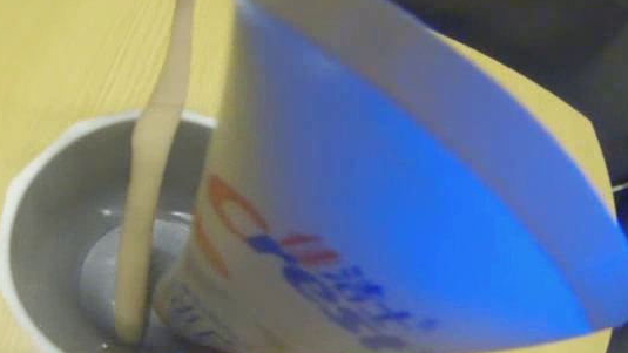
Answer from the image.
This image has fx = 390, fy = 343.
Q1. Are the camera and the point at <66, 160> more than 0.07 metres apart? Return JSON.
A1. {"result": true}

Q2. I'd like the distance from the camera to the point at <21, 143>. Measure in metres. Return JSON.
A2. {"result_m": 0.161}

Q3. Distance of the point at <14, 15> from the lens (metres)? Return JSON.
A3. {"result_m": 0.197}

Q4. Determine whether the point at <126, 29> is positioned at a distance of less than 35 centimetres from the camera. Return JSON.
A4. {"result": true}

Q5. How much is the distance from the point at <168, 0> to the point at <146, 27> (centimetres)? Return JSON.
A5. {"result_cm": 4.5}

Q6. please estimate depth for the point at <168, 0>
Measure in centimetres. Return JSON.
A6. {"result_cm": 26.0}

